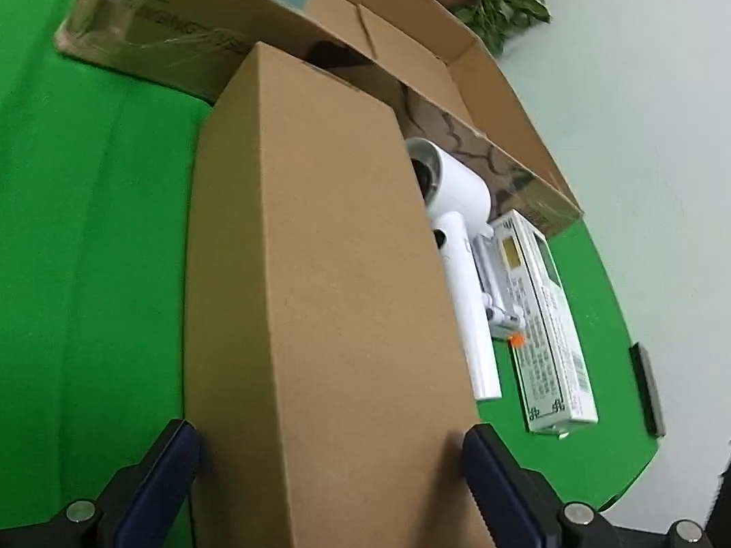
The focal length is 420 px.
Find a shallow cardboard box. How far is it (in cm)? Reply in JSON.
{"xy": [340, 534], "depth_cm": 8.8}
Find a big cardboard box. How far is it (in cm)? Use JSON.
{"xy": [155, 17], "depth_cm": 13.6}
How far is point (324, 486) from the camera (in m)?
0.091
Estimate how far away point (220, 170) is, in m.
0.146
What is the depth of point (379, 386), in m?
0.113
